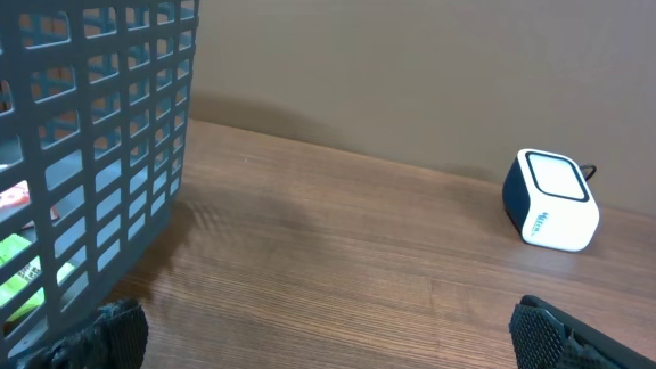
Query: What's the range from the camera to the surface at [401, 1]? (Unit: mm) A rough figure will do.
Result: 517 millimetres
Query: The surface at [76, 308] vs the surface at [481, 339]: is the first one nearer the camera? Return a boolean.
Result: True
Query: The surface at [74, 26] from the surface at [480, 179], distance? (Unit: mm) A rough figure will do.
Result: 592 millimetres
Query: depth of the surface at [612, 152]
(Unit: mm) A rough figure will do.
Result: 574 millimetres
